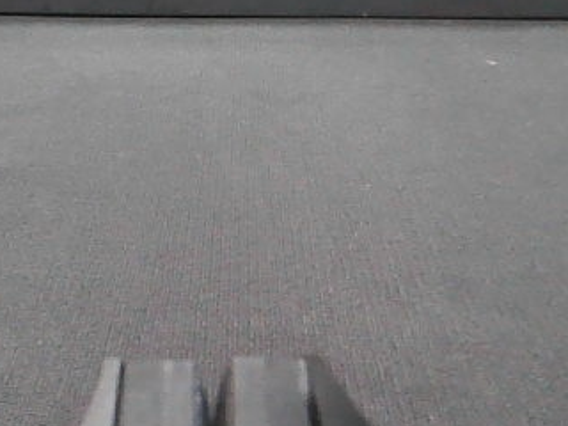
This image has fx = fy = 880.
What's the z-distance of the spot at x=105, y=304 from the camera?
41.4 centimeters

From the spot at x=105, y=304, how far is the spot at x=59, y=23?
59.8 centimeters

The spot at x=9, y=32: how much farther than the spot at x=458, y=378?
51.7 centimeters

